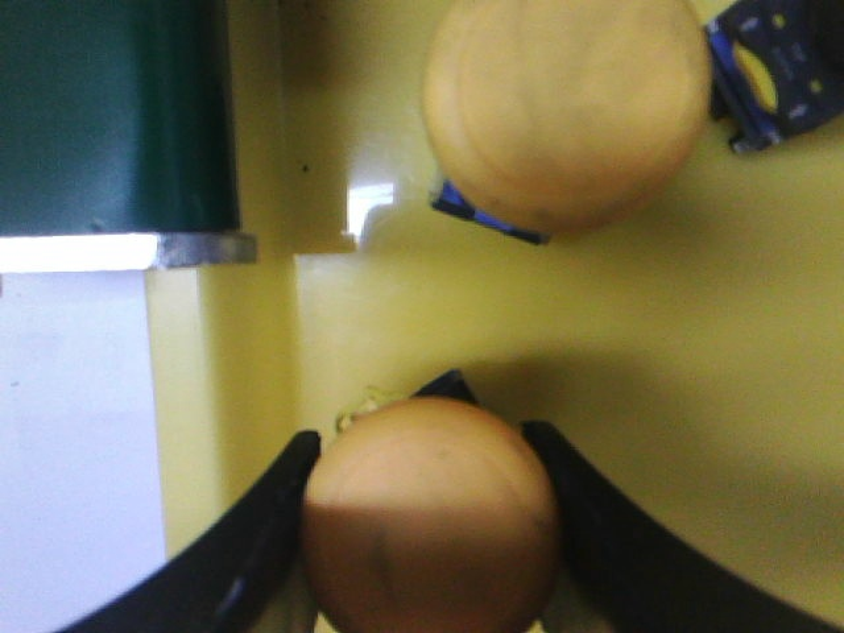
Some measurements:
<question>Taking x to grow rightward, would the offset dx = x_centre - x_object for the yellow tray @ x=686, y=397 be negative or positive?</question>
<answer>Negative.</answer>
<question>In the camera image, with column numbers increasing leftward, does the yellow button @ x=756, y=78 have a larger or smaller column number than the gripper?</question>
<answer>Smaller.</answer>
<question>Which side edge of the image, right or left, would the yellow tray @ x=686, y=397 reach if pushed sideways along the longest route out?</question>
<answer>Left.</answer>
